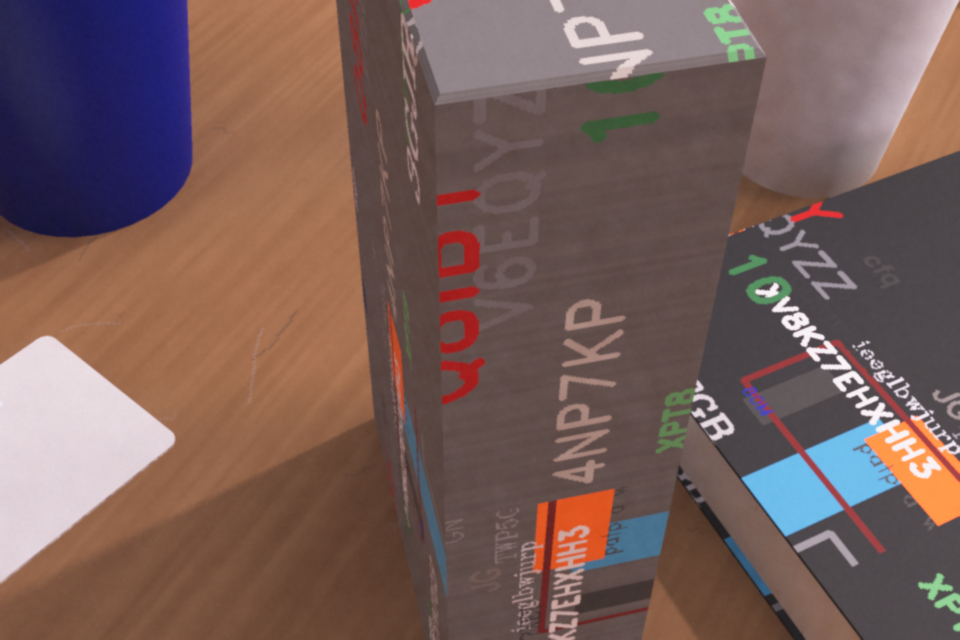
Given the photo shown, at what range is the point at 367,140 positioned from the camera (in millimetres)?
215

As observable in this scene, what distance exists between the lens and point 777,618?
0.284 metres

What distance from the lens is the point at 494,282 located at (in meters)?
0.159

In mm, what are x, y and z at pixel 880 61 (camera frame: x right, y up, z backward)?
(106, 68, -332)

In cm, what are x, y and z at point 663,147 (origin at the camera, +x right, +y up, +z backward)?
(2.2, 2.0, -14.9)

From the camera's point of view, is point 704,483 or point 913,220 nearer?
point 704,483

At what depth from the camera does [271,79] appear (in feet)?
1.354

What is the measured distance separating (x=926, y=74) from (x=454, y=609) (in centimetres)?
28.2

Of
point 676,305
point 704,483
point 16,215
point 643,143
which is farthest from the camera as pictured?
point 16,215

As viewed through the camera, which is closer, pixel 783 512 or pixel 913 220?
pixel 783 512

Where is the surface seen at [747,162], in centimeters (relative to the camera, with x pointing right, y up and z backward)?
(8.0, 4.7, -37.8)

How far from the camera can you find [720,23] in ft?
0.476

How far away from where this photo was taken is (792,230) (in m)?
0.329

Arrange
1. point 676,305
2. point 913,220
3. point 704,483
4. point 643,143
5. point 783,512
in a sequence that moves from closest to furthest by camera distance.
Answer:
point 643,143 < point 676,305 < point 783,512 < point 704,483 < point 913,220

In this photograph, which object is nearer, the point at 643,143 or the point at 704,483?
the point at 643,143

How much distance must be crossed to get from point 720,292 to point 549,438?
138mm

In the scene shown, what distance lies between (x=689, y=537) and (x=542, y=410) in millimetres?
128

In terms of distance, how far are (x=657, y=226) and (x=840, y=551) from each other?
0.133 metres

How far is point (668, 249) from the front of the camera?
0.163 metres

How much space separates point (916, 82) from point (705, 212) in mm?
220

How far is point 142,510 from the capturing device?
0.302 m

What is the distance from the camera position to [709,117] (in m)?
0.147

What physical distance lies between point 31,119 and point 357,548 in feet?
0.454
